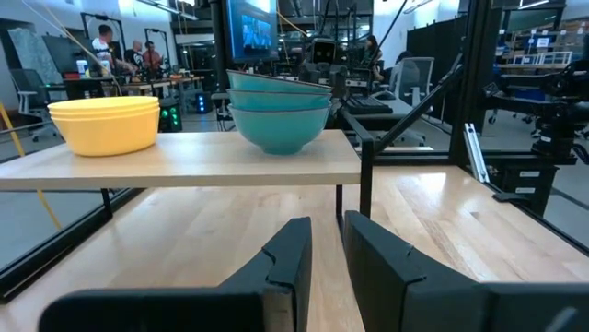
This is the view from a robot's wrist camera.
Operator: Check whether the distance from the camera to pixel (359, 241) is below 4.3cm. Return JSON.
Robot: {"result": false}
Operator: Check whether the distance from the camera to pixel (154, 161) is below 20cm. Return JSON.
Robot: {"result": false}
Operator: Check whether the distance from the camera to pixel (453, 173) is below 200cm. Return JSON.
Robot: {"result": true}
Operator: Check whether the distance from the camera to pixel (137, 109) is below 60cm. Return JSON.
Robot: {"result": true}
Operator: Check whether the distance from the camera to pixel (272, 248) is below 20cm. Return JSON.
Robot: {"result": true}
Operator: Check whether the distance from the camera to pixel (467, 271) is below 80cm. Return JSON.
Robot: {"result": true}
